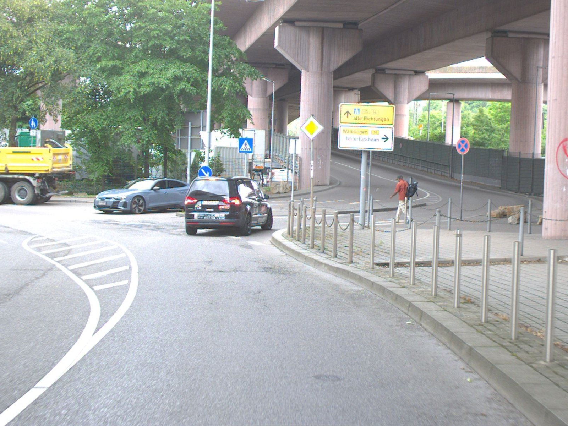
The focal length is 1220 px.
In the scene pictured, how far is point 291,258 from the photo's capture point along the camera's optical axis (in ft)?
84.7

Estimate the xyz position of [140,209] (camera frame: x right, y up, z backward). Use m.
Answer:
(-5.59, 0.15, -47.42)

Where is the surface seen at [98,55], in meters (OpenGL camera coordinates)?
(-9.48, 8.03, -62.42)

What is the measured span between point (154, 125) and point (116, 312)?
47427mm

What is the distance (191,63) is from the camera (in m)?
61.2

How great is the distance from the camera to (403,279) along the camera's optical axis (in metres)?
18.7

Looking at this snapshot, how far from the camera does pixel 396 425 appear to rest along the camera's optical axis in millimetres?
8124

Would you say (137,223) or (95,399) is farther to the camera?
(137,223)

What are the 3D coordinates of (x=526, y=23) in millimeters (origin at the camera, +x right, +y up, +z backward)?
(14692, 11384, -73606)

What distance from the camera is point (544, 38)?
76442 millimetres

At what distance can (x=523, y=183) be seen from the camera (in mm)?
74720

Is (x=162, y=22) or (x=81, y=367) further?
(x=162, y=22)

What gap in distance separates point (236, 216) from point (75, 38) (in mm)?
30715

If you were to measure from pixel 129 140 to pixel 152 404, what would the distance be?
211 feet

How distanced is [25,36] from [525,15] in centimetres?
2975

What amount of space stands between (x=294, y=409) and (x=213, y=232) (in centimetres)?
2733

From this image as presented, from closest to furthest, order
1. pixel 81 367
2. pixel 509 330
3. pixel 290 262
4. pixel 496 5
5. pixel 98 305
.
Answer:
pixel 81 367, pixel 509 330, pixel 98 305, pixel 290 262, pixel 496 5

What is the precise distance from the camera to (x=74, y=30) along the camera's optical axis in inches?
2460

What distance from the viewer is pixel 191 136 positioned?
62796mm

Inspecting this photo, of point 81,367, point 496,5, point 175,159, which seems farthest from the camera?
point 496,5

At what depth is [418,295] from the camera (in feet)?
52.5

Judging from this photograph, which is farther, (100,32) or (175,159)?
(175,159)

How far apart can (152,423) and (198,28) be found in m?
55.3
